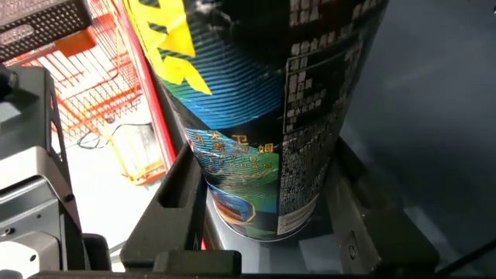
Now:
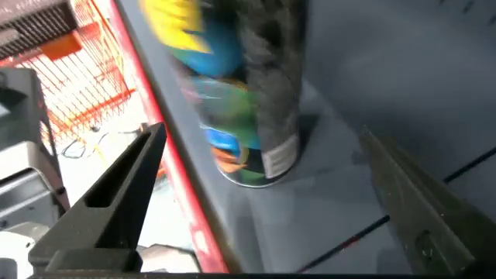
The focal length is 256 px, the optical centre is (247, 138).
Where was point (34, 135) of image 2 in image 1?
[44, 139]
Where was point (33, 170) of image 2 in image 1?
[41, 177]
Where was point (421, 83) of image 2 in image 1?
[467, 112]
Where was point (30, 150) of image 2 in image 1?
[39, 156]
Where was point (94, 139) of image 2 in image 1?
[108, 131]
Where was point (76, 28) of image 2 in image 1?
[91, 23]
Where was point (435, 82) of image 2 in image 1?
[484, 111]
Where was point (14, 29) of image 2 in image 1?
[28, 24]
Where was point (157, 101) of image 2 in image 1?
[167, 118]
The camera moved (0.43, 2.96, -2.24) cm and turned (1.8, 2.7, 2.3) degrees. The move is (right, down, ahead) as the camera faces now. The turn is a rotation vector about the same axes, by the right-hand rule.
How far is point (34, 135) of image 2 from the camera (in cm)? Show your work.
In image 1: (44, 139)
Lens distortion: small
With the camera's turn undone = (44, 139) rotated by (-1.8, -2.7, -2.3) degrees = (24, 156)
Disparity in y = 156 - 135 = 21 px
Pixels from centre = 156 - 138 = 18 px
Depth = (focal length * move down - pixels from centre * move ahead) / disparity = (256 * 2.96 - 18 * (-2.24)) / 21 = (757.76 - (-40.32)) / 21 = 798.08 / 21 = 38.0 cm
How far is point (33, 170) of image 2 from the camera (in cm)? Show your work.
In image 1: (41, 177)
Lens distortion: small
With the camera's turn undone = (41, 177) rotated by (-1.8, -2.7, -2.3) degrees = (21, 196)
Disparity in y = 196 - 170 = 26 px
Pixels from centre = 196 - 138 = 58 px
Depth = (focal length * move down - pixels from centre * move ahead) / disparity = (256 * 2.96 - 58 * (-2.24)) / 26 = (757.76 - (-129.92)) / 26 = 887.68 / 26 = 34.1 cm
